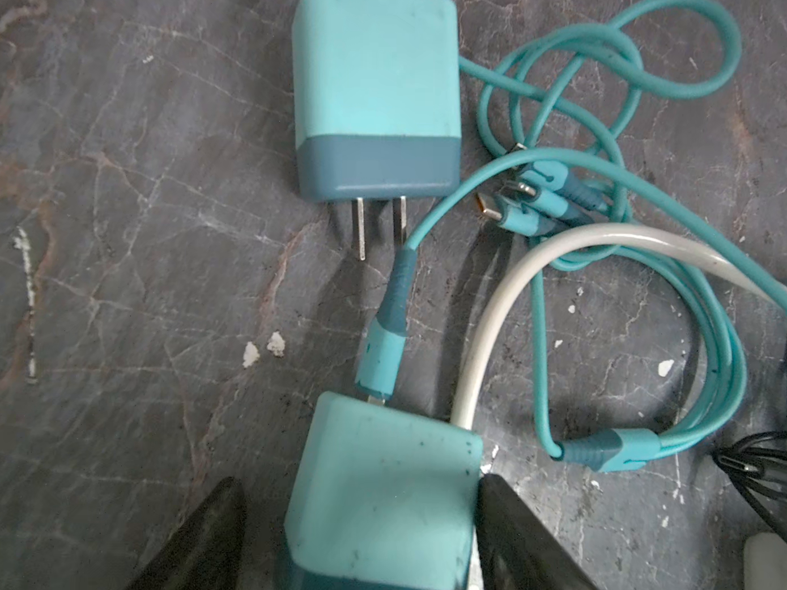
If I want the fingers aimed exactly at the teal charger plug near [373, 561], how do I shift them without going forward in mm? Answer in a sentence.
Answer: For the TCP to aim directly at the teal charger plug near [373, 561], the required in-plane correction is 3 mm right and 1 mm down.
